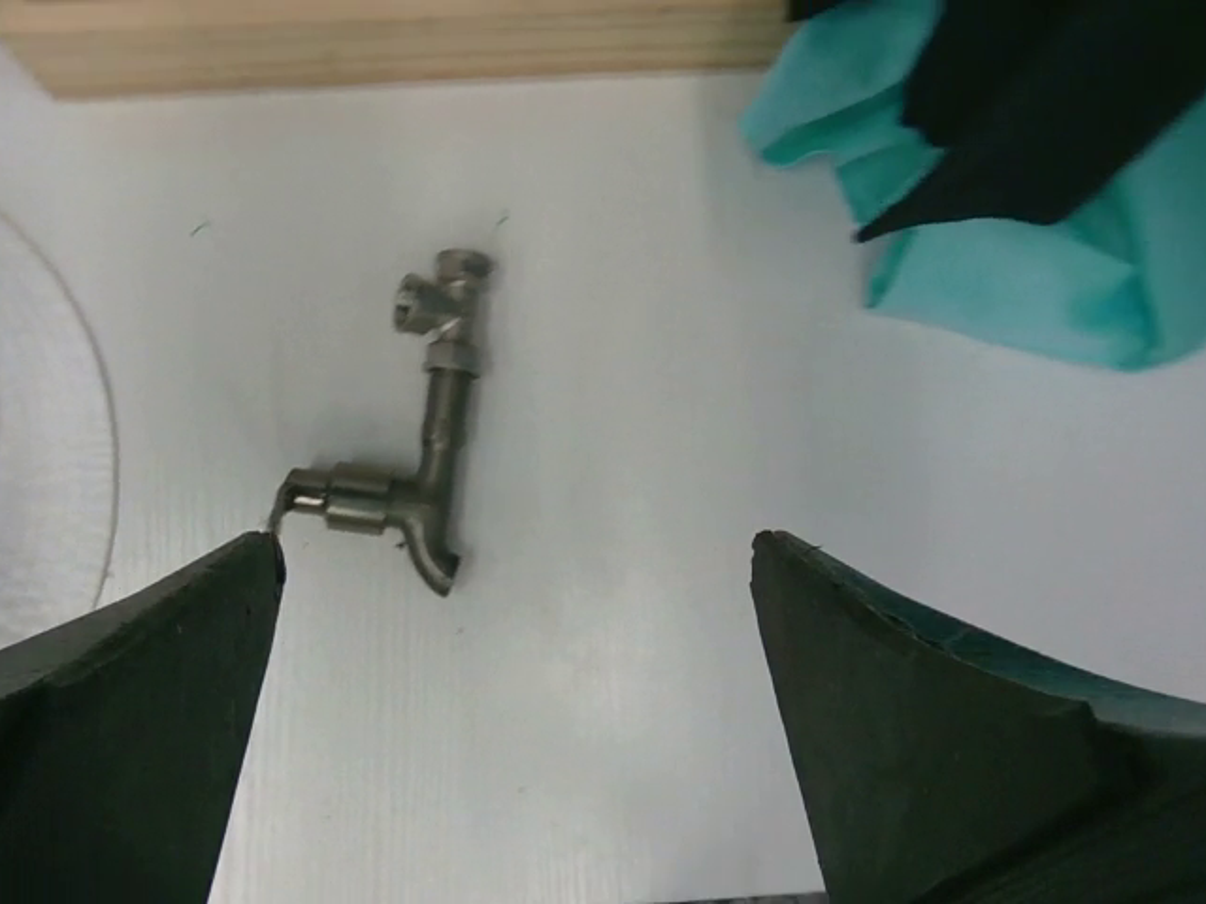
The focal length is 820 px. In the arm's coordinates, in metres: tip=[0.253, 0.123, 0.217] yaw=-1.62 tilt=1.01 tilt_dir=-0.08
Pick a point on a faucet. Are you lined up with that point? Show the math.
Faucet: pixel (368, 500)
Where the gripper would land if lowered vertically: (492, 552)
Error right in the picture ≈ -0.053 m
Error up in the picture ≈ 0.021 m
Picture right, in the arm's axes = (cos(yaw), sin(yaw)) = (cos(-1.62), sin(-1.62)) = (-0.049, -0.999)
Picture up, in the arm's axes = (-sin(yaw), cos(yaw)) = (0.999, -0.049)
Move = error right × picture right + error up × picture up = -0.053 × (-0.049, -0.999) + 0.021 × (0.999, -0.049) = (0.024, 0.052) m
Goal = tip + move = (0.253, 0.123) + (0.024, 0.052) = (0.277, 0.175) m
Distance to move = √(0.024² + 0.052²) = 0.057 m
Lined up (within 0.02 m)? 0.057 ≥ 0.02, so no
